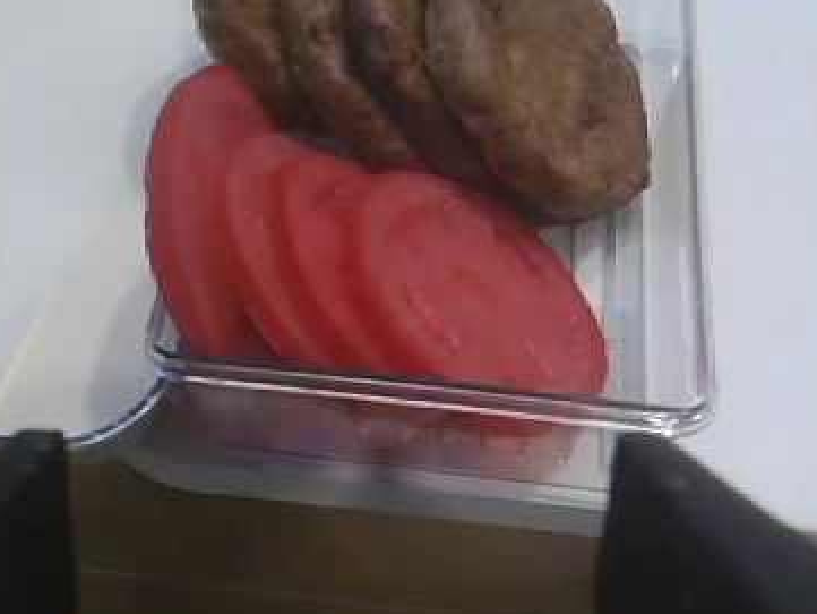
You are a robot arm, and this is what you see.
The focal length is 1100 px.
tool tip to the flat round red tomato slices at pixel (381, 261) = 154 millimetres
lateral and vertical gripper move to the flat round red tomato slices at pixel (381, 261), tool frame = right: 11 millimetres / down: 27 millimetres
